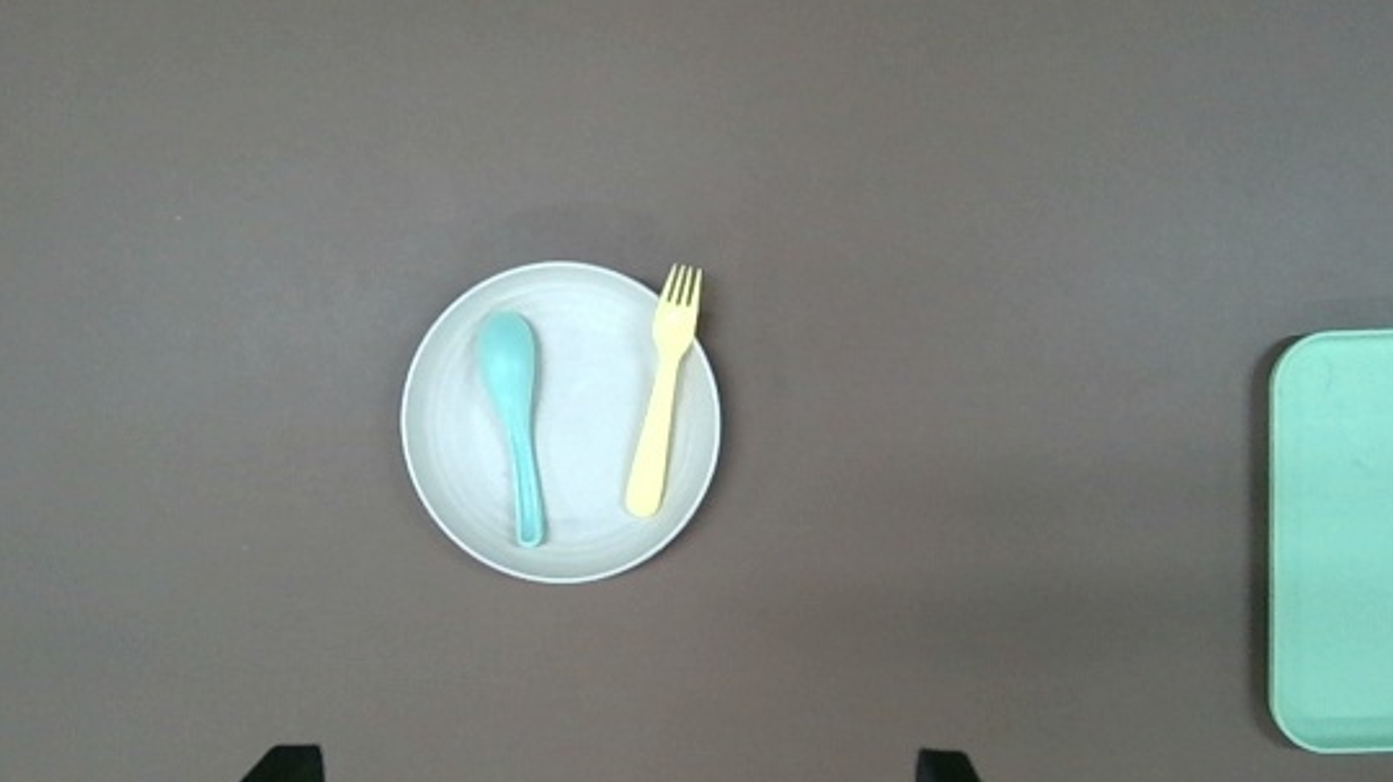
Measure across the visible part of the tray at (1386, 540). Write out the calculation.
Physical span ≈ 26.5 cm
Edges: (1383, 331), (1383, 752)
Apparent span = 752 - 331 = 421 px
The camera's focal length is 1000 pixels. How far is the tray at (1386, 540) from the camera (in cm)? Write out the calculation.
Depth = focal length · physical span / apparent span = 1000 · 26.5 / 421 = 62.9 cm
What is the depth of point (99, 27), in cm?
63.6
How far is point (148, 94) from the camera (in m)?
0.637
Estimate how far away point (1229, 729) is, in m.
0.632
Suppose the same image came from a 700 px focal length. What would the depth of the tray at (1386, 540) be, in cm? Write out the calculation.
Depth = focal length · physical span / apparent span = 700 · 26.5 / 421 = 44.1 cm
